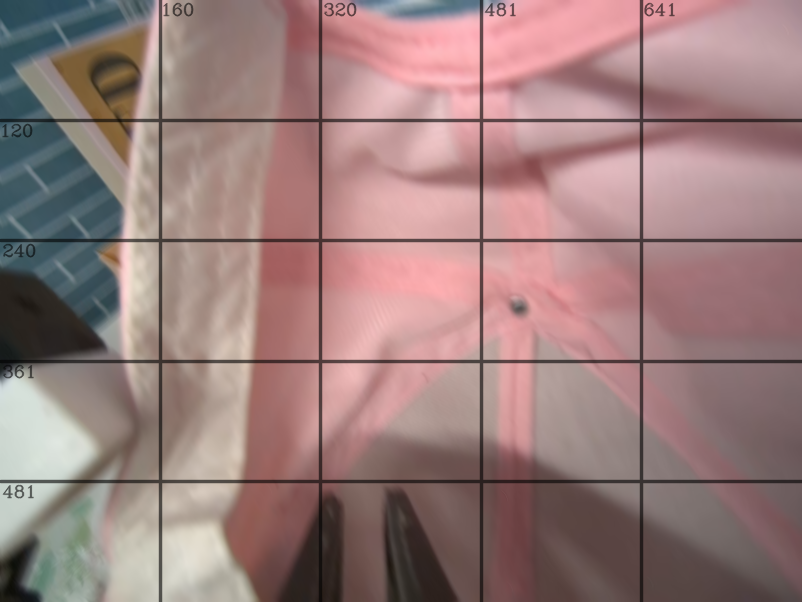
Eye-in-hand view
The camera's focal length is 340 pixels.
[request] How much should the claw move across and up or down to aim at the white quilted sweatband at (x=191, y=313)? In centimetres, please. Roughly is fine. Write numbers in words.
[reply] four centimetres left, five centimetres up
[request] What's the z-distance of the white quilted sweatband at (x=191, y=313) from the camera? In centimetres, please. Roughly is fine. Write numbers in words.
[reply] eight centimetres
